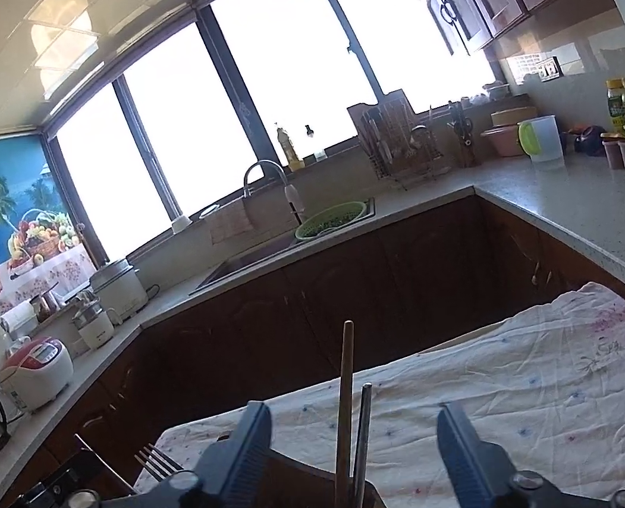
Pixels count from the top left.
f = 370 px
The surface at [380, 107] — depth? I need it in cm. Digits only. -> 144.3
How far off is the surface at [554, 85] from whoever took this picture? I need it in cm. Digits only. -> 115.1
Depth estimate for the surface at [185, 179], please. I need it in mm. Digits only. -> 2045
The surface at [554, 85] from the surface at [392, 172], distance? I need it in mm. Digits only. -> 815
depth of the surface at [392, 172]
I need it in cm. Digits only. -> 149.4
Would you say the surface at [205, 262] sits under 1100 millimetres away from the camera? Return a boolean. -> False
